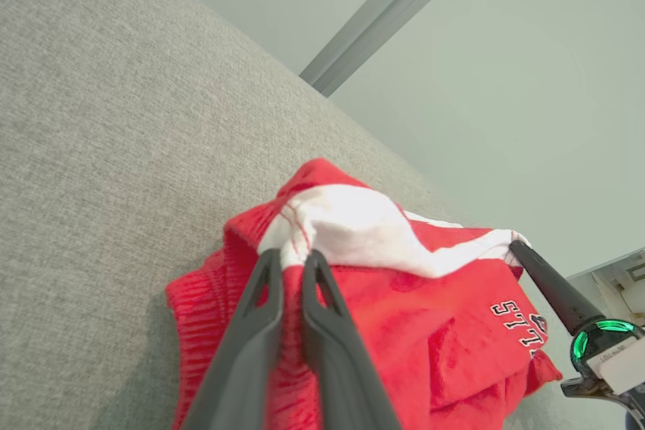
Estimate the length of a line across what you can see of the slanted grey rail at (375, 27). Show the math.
Real span ≈ 6.8 cm
Edge pixels: (358, 9), (387, 40)
Span in pixels = √((387 - 358)² + (40 - 9)²) = 42 px
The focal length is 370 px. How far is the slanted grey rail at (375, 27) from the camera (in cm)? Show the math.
Distance = focal length · real span / span in pixels = 370 · 6.8 / 42 = 59.9 cm
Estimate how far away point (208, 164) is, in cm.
17.6
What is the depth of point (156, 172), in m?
0.153
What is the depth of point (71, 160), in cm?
13.2
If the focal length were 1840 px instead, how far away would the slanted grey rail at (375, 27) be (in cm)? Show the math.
Distance = focal length · real span / span in pixels = 1840 · 6.8 / 42 = 297.9 cm
